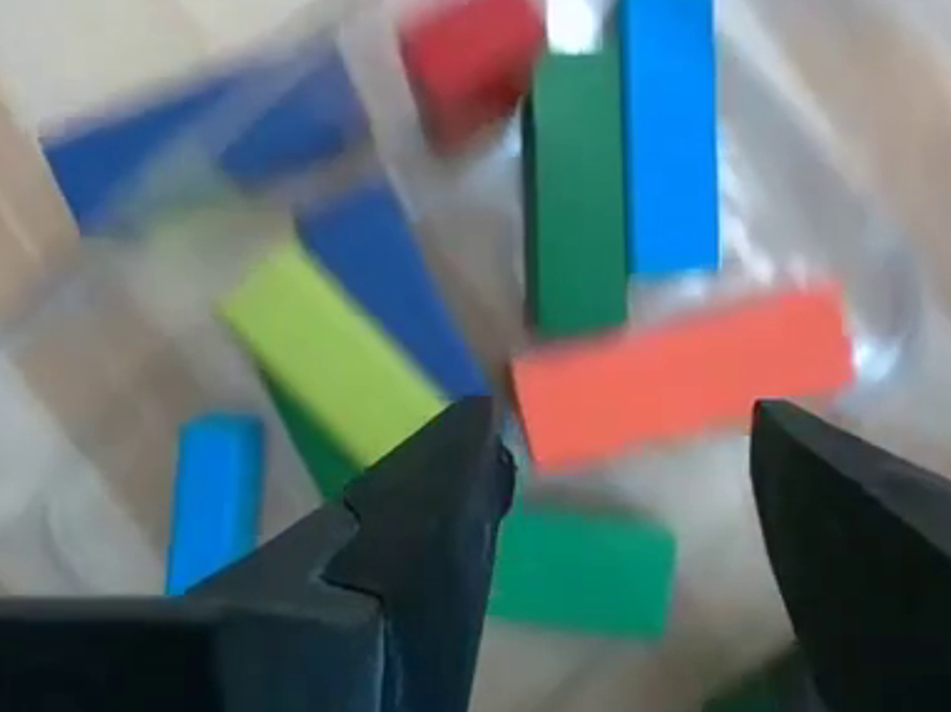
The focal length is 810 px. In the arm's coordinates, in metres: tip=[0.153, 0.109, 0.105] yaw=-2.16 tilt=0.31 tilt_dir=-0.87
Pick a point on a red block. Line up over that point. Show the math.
Red block: pixel (474, 38)
Going straight down, the gripper lands at: (563, 334)
Error right in the image ≈ -0.022 m
Error up in the image ≈ 0.062 m
Image right, in the arm's axes = (cos(yaw), sin(yaw)) = (cos(-2.16), sin(-2.16)) = (-0.556, -0.831)
Image up, in the arm's axes = (-sin(yaw), cos(yaw)) = (0.831, -0.556)
Move = error right × image right + error up × image up = -0.022 × (-0.556, -0.831) + 0.062 × (0.831, -0.556) = (0.064, -0.016) m
New position = tip + move = (0.153, 0.109) + (0.064, -0.016) = (0.217, 0.093) m
Length of the move = √(0.064² + (-0.016)²) = 0.066 m
Lined up before moving (within 0.02 m)? 0.066 ≥ 0.02, so no
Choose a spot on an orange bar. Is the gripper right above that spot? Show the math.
Orange bar: pixel (623, 394)
Going straight down, the gripper lands at: (563, 334)
Error right in the image ≈ 0.016 m
Error up in the image ≈ -0.016 m
Image right, in the arm's axes = (cos(yaw), sin(yaw)) = (cos(-2.16), sin(-2.16)) = (-0.556, -0.831)
Image up, in the arm's axes = (-sin(yaw), cos(yaw)) = (0.831, -0.556)
Move = error right × image right + error up × image up = 0.016 × (-0.556, -0.831) + (-0.016) × (0.831, -0.556) = (-0.022, -0.004) m
New position = tip + move = (0.153, 0.109) + (-0.022, -0.004) = (0.131, 0.105) m
Length of the move = √((-0.022)² + (-0.004)²) = 0.022 m
Lined up (within 0.02 m)? 0.022 ≥ 0.02, so no
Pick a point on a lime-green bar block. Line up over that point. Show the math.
Lime-green bar block: pixel (319, 347)
Going straight down, the gripper lands at: (563, 334)
Error right in the image ≈ -0.059 m
Error up in the image ≈ 0.000 m
Image right, in the arm's axes = (cos(yaw), sin(yaw)) = (cos(-2.16), sin(-2.16)) = (-0.556, -0.831)
Image up, in the arm's axes = (-sin(yaw), cos(yaw)) = (0.831, -0.556)
Move = error right × image right + error up × image up = -0.059 × (-0.556, -0.831) + 0.000 × (0.831, -0.556) = (0.033, 0.049) m
New position = tip + move = (0.153, 0.109) + (0.033, 0.049) = (0.186, 0.158) m
Length of the move = √(0.033² + 0.049²) = 0.059 m
Lined up before moving (within 0.02 m)? 0.059 ≥ 0.02, so no
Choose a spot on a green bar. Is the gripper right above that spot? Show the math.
Green bar: pixel (573, 103)
Going straight down, the gripper lands at: (563, 334)
Error right in the image ≈ 0.002 m
Error up in the image ≈ 0.060 m
Image right, in the arm's axes = (cos(yaw), sin(yaw)) = (cos(-2.16), sin(-2.16)) = (-0.556, -0.831)
Image up, in the arm's axes = (-sin(yaw), cos(yaw)) = (0.831, -0.556)
Move = error right × image right + error up × image up = 0.002 × (-0.556, -0.831) + 0.060 × (0.831, -0.556) = (0.049, -0.035) m
New position = tip + move = (0.153, 0.109) + (0.049, -0.035) = (0.202, 0.074) m
Length of the move = √(0.049² + (-0.035)²) = 0.060 m
Lined up (within 0.02 m)? 0.060 ≥ 0.02, so no
